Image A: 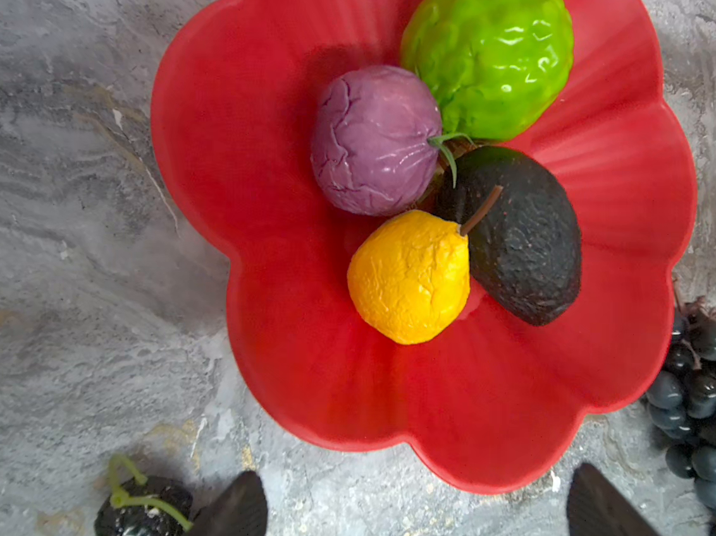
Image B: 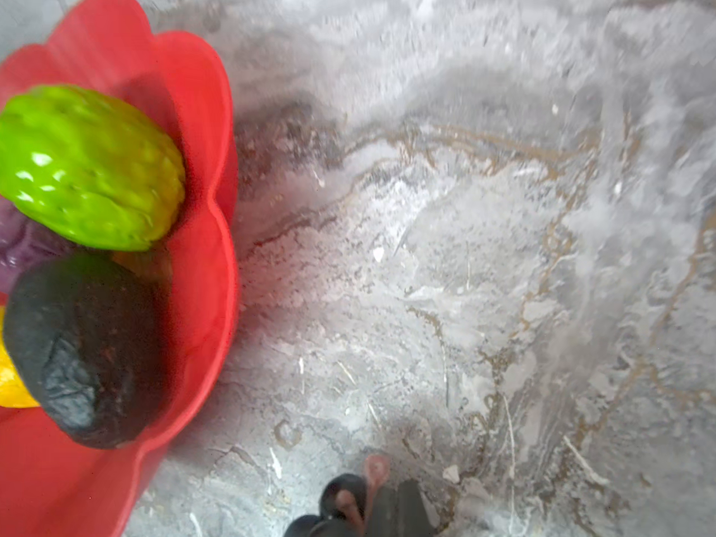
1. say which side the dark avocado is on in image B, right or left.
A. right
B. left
B.
